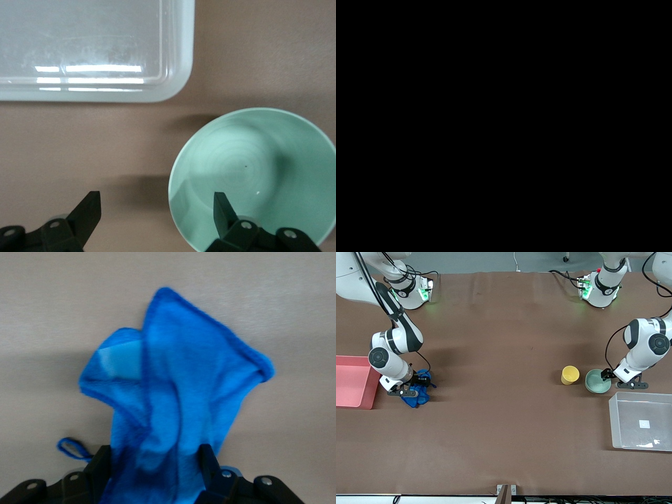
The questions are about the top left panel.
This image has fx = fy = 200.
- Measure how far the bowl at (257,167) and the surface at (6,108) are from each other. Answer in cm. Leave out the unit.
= 22.5
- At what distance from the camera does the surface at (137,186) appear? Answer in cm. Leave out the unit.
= 18.5
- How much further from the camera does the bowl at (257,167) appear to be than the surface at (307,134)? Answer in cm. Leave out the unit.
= 3.8
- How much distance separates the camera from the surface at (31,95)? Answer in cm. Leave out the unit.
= 17.2
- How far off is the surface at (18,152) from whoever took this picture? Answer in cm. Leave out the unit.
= 18.0
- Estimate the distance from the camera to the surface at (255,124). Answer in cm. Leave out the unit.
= 17.1
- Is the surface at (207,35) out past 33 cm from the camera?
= No.
